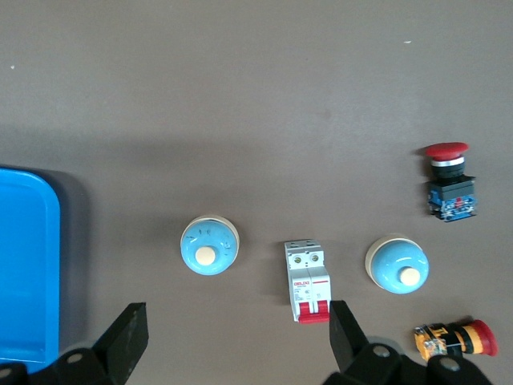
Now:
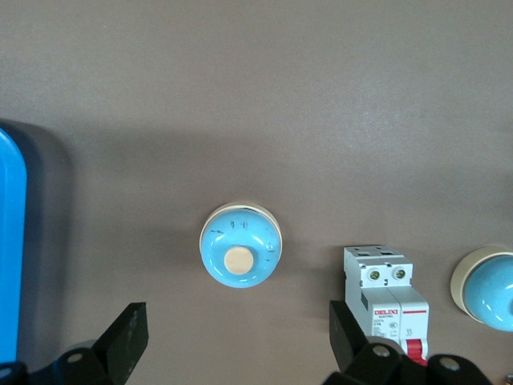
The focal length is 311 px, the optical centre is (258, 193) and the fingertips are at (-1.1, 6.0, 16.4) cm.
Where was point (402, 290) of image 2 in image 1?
[317, 269]
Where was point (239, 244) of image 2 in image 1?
[205, 245]
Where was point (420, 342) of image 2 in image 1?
[326, 302]
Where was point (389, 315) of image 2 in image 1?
[303, 285]
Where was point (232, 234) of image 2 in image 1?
[200, 238]
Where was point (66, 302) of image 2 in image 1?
[89, 297]
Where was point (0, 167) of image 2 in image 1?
[40, 202]
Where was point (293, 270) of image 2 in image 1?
[250, 260]
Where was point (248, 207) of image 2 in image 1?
[212, 218]
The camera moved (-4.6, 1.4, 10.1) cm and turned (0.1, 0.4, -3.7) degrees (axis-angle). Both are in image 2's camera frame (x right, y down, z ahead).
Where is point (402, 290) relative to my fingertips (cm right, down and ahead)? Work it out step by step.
In image 1: (317, 269)
Lens distortion: small
Corrected for the turn = (317, 269) rotated by (-0.1, -0.4, 3.7) degrees = (310, 273)
Shift in x = 310 - 402 = -92 px
Pixels from centre = 310 - 258 = 52 px
Depth = (focal length * move right - pixels from centre * move ahead) / shift = (311 * (-4.6) - 52 * 10.1) / (-92) = (-1430.6 - 525.2) / (-92) = -1955.8 / (-92) = 21.3 cm
Right of the camera = (x - centre x) * depth / focal length = (402 - 258) * 21.3 / 311 = 9.9 cm
Down from the camera = (y - centre y) * depth / focal length = (290 - 193) * 21.3 / 311 = 6.6 cm
Offset = (right, down, depth) - fingertips = (9.9, 6.6, 21.3) - (-1.1, 6.0, 16.4) = (11.0, 0.6, 4.9) cm
If I closed now, would that point be between the fingertips? no
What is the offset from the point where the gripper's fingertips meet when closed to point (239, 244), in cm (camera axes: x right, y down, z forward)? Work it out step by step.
In image 1: (205, 245)
Lens distortion: small
Corrected for the turn = (205, 245) rotated by (-0.1, -0.4, 3.7) degrees = (199, 242)
Shift in x = 199 - 239 = -40 px
Pixels from centre = 199 - 258 = -59 px
Depth = (focal length * move right - pixels from centre * move ahead) / shift = (311 * (-4.6) - (-59) * 10.1) / (-40) = (-1430.6 - (-595.9)) / (-40) = -834.7 / (-40) = 20.9 cm
Right of the camera = (x - centre x) * depth / focal length = (239 - 258) * 20.9 / 311 = -1.3 cm
Down from the camera = (y - centre y) * depth / focal length = (244 - 193) * 20.9 / 311 = 3.4 cm
Offset = (right, down, depth) - fingertips = (-1.3, 3.4, 20.9) - (-1.1, 6.0, 16.4) = (-0.2, -2.6, 4.5) cm
If I closed now, would that point be between the fingertips? no
